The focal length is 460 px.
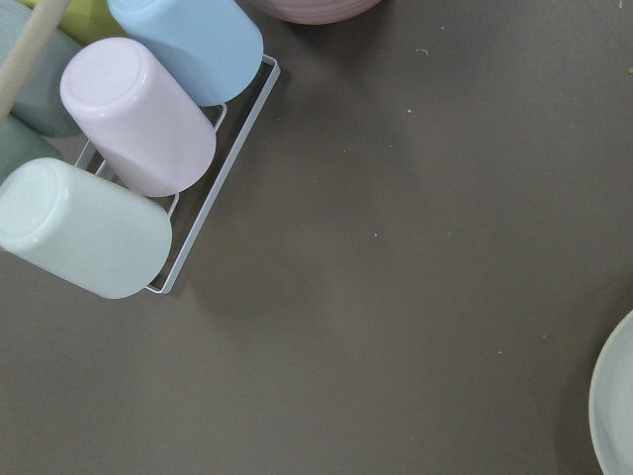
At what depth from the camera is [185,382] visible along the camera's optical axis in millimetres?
392

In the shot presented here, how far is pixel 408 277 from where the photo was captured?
378 mm

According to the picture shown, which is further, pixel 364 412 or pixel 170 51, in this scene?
pixel 364 412

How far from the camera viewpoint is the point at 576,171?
371mm

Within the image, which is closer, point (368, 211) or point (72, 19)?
point (72, 19)

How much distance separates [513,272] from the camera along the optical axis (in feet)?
1.205

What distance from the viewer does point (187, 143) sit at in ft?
0.991

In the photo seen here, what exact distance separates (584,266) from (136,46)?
1.161ft

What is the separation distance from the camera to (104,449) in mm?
394

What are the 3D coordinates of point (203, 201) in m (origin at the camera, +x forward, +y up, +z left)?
(0.411, 0.035, 0.102)

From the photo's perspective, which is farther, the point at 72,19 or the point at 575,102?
the point at 575,102

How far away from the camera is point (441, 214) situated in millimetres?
381

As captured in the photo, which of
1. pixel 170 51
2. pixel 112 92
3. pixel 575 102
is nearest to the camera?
pixel 112 92

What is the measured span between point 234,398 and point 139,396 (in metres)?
0.085

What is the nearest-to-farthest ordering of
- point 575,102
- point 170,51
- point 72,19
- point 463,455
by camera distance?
point 170,51 < point 72,19 < point 463,455 < point 575,102

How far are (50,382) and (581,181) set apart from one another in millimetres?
484

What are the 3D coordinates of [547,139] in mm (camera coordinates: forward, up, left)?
(377, 83, -189)

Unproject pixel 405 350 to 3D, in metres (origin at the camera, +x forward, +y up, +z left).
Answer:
(0.371, -0.089, -0.071)

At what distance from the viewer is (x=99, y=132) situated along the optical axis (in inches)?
10.46

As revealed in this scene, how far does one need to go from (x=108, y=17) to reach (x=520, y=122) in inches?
12.67

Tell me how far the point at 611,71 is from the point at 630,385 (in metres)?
0.250

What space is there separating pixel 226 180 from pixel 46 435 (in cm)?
27.5

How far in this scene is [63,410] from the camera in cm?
40.4
